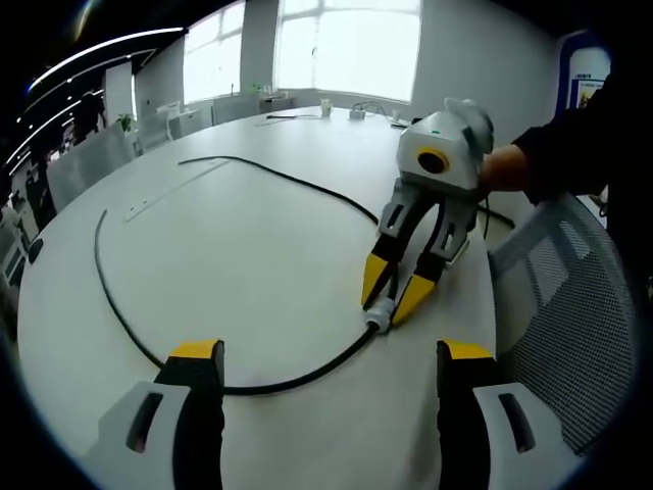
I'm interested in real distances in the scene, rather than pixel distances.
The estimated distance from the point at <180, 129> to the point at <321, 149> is 3283 millimeters.
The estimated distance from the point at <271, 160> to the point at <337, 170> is 161 millimeters.
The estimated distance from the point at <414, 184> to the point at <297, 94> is 2727 millimeters.
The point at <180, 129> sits 2341 millimeters from the camera.
